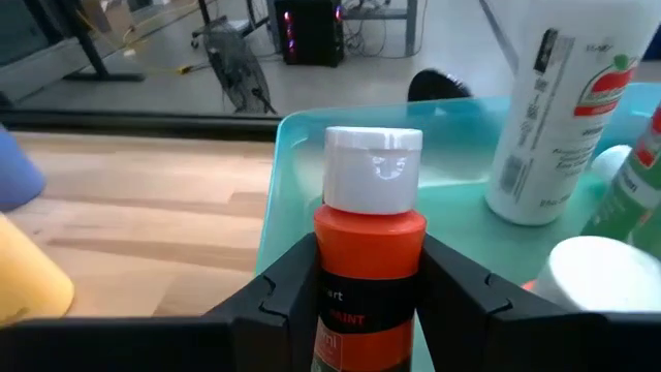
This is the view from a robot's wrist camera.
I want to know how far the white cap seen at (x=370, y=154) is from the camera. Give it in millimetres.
86 millimetres
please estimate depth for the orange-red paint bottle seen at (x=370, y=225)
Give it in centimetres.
8.6 centimetres
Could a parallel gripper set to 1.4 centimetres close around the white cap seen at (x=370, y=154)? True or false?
False
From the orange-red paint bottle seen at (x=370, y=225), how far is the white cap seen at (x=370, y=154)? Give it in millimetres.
18 millimetres
